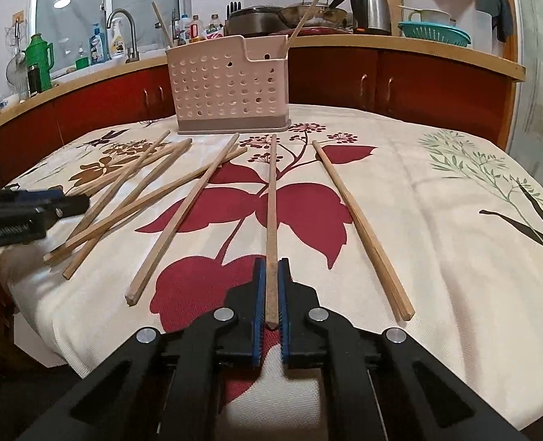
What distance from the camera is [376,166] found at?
235mm

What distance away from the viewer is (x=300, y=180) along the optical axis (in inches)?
8.54

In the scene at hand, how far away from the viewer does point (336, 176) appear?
0.690 feet

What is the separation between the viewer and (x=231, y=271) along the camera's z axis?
13.7 centimetres

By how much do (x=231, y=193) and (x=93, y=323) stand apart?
144 millimetres

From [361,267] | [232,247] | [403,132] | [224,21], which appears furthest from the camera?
[224,21]

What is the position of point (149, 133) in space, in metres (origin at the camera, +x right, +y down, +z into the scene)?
(-0.230, -0.160, 0.406)

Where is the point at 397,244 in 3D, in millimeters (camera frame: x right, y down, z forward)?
(80, 16, 143)

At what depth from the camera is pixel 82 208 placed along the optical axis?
0.167m

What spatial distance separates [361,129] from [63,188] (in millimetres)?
441

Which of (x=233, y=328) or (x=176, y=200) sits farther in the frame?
(x=176, y=200)

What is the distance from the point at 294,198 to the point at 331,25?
3.377 ft

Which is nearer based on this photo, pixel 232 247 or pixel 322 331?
pixel 322 331

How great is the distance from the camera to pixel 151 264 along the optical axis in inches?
5.42

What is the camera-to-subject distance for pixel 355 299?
0.116 meters

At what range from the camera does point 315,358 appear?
6.4 cm

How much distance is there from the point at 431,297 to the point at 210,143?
30.4 centimetres

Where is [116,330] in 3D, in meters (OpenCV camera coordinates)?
(-0.080, 0.059, 0.101)

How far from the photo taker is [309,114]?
0.445 m

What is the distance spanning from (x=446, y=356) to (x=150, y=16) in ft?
6.436

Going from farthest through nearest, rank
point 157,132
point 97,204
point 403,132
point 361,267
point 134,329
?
point 157,132 → point 403,132 → point 97,204 → point 361,267 → point 134,329

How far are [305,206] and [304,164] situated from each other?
0.247 ft

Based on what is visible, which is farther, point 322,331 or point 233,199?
point 233,199
